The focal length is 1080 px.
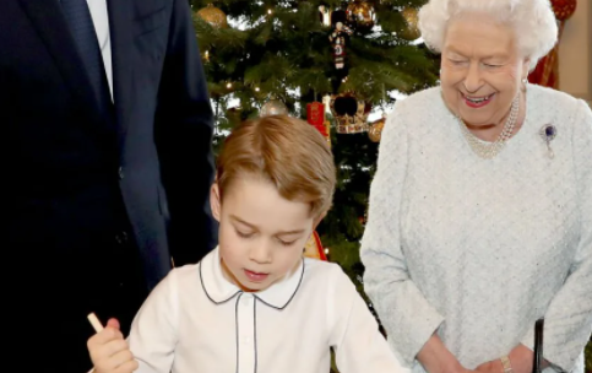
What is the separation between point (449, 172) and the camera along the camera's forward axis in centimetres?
227

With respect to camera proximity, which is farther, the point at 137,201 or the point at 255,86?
the point at 255,86

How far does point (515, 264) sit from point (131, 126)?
2.78 ft

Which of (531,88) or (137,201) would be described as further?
(531,88)

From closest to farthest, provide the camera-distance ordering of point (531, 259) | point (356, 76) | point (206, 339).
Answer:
1. point (206, 339)
2. point (531, 259)
3. point (356, 76)

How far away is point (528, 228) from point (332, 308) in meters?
0.63

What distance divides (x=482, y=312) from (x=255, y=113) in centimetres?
145

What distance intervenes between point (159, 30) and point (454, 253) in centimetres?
76

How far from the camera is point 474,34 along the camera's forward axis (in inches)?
83.4

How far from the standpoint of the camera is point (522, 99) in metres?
2.27

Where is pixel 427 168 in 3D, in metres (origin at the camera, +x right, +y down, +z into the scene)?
(0.28, -0.04, 2.29)

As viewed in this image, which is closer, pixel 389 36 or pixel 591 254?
pixel 591 254

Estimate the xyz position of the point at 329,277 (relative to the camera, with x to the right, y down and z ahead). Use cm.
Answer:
(6, 15, 180)

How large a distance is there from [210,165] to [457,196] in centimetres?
53

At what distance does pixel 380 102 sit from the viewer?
338 centimetres

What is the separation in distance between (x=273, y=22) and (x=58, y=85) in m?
1.74

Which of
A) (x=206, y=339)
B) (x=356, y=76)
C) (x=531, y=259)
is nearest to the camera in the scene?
(x=206, y=339)

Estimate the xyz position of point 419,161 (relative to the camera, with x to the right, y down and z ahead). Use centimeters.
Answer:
(26, -5, 229)

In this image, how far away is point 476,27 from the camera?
2123mm

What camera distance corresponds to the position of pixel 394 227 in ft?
7.58

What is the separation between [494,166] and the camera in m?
2.26

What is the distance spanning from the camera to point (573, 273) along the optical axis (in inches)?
89.0

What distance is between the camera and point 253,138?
1685mm
